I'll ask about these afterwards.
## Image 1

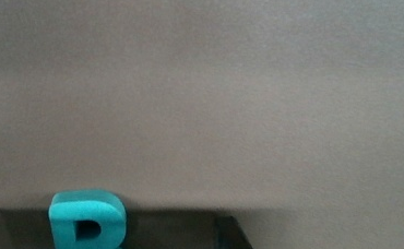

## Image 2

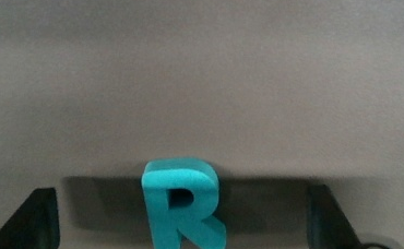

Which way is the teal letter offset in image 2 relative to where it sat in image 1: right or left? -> right
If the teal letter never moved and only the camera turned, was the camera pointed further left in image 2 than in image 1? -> yes
